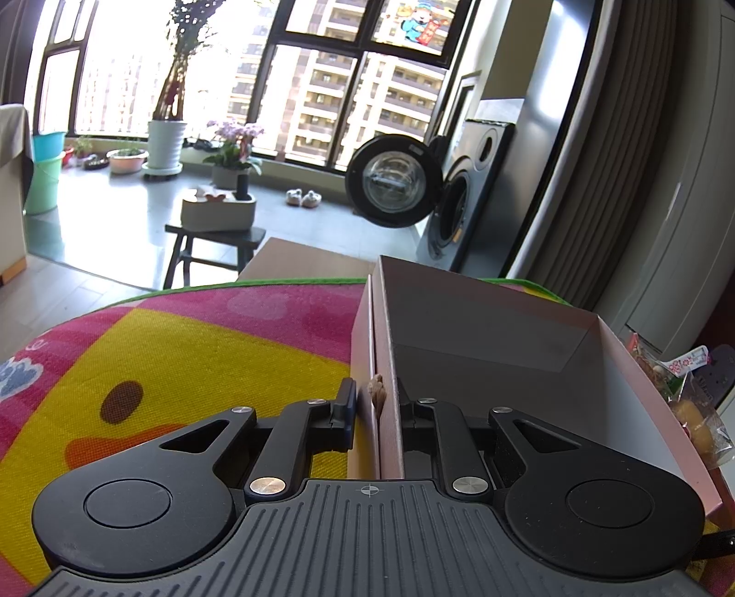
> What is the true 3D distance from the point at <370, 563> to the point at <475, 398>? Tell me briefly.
Best guess: 18.5 centimetres.
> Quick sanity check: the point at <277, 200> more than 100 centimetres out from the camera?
Yes.
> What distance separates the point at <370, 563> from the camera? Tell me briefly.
Maybe 4.1 centimetres.
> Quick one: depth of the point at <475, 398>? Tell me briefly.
Maybe 21.1 centimetres.
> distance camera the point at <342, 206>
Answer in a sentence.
I'd say 240.8 centimetres.
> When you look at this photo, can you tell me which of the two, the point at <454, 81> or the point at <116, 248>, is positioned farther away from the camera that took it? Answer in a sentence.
The point at <454, 81> sits farther back.
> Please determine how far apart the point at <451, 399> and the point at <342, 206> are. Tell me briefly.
Roughly 234.2 centimetres.
